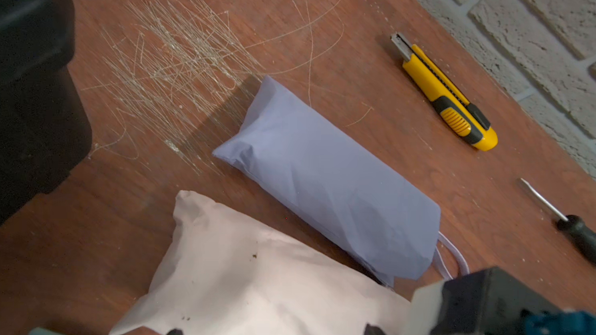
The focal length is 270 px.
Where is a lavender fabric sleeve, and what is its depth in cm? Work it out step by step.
Pixel: (289, 149)
Endpoints: (308, 223), (364, 148)
Apparent size = √((364 - 308)² + (223 - 148)²) = 94 px
Actual size ≈ 7.0 cm
Distance from the camera = focal length × actual size / apparent size = 270 × 7.0 / 94 = 20.1 cm
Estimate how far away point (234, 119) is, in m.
0.217
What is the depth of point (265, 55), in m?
0.248
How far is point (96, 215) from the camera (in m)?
0.165
